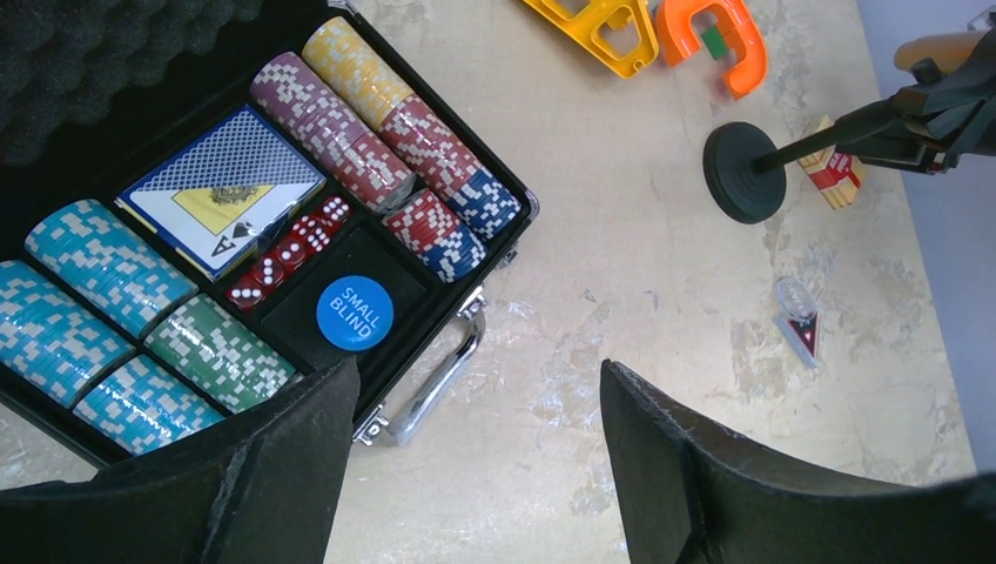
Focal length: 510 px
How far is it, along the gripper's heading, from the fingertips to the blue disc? 13.0 cm
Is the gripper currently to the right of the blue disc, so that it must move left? yep
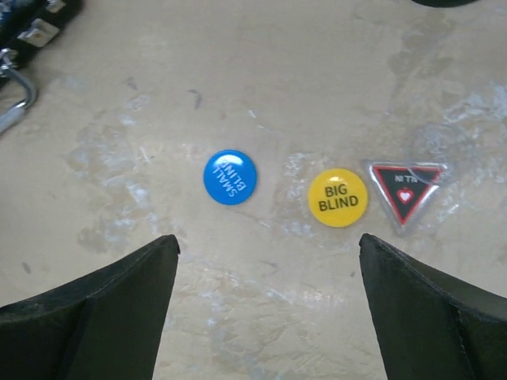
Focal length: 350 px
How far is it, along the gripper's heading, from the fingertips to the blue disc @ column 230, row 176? 15.2 cm
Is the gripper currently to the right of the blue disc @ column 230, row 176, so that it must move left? yep
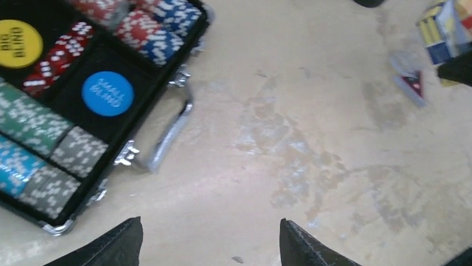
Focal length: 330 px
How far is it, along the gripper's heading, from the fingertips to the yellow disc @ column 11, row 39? 23.1 cm
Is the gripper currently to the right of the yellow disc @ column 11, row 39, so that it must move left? yep
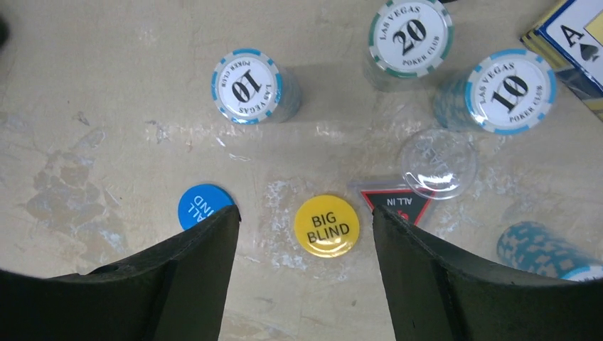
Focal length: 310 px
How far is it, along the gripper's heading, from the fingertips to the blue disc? 7.4 cm
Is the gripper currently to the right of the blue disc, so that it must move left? yep
